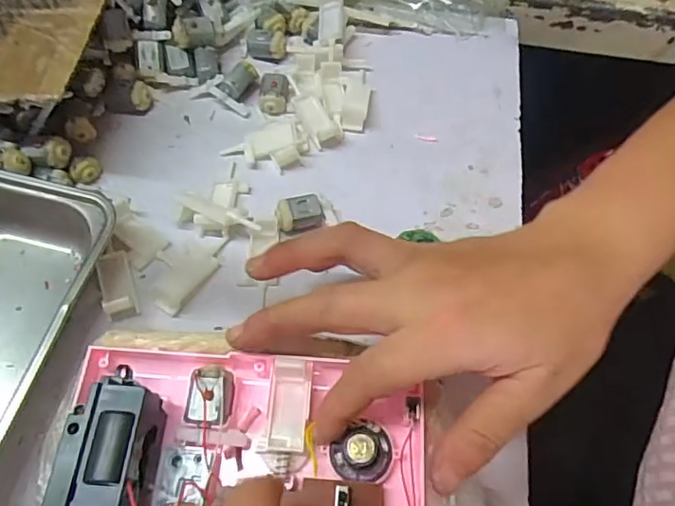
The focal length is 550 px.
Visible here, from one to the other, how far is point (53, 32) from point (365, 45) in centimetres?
21.8

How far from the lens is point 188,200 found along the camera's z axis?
0.33m

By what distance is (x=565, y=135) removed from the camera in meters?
0.87

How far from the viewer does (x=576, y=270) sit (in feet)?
0.75

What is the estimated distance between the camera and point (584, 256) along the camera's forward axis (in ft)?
0.77

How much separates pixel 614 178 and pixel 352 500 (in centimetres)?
19.5

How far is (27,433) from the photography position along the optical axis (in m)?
0.28

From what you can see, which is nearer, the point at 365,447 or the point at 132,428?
the point at 132,428

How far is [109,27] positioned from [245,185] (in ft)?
0.47

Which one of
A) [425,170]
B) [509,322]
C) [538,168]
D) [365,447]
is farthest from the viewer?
[538,168]

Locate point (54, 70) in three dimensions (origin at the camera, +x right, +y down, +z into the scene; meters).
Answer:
(-0.158, -0.102, 0.304)

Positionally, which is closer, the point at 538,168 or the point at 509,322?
the point at 509,322

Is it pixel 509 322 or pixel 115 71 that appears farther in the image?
pixel 115 71

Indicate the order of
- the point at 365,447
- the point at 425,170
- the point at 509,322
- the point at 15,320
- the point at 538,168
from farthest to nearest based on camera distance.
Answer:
1. the point at 538,168
2. the point at 425,170
3. the point at 15,320
4. the point at 365,447
5. the point at 509,322

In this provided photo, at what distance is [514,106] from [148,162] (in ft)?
0.86

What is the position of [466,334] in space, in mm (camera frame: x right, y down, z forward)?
(52, 33, 218)

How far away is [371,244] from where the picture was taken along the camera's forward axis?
0.25m

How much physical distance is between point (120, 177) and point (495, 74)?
0.28 metres

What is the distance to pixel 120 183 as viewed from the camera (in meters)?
0.36

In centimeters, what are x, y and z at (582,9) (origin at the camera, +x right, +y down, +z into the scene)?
(19.8, -19.8, 44.2)

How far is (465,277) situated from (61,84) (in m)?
0.24

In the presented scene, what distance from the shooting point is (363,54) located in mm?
421

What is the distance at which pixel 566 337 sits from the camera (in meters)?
0.22
